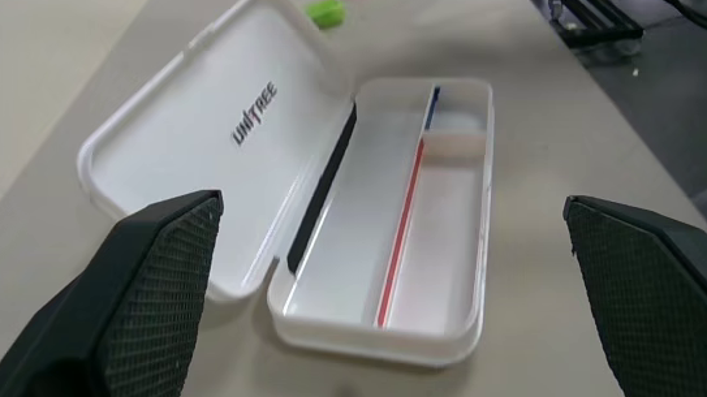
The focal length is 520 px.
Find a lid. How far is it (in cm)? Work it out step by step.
Pixel: (244, 116)
Edges: (158, 73), (309, 198)
Size in the image = sqrt((309 - 158)^2 + (198 - 73)^2) = 196 px
Physical size ≈ 9.2 cm
Depth = focal length * physical size / size in the image = 520 * 9.2 / 196 = 24.4 cm
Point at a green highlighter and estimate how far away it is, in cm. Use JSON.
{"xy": [327, 13], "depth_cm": 43.1}
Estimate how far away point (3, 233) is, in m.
0.287
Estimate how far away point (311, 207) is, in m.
0.253
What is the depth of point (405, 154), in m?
0.288
